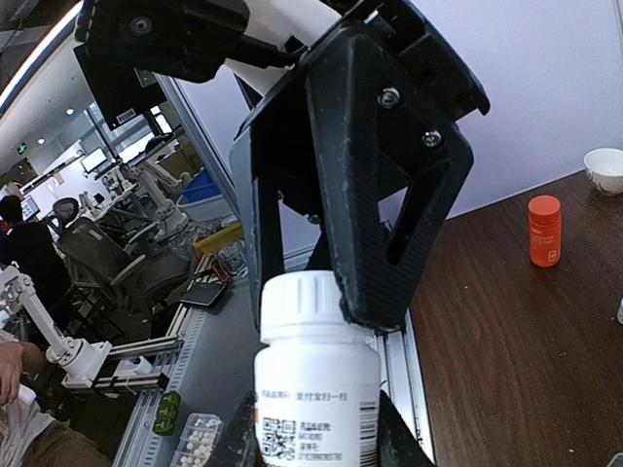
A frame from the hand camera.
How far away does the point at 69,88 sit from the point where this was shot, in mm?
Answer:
3352
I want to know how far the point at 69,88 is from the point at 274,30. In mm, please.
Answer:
5036
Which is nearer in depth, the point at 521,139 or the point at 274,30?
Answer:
point at 274,30
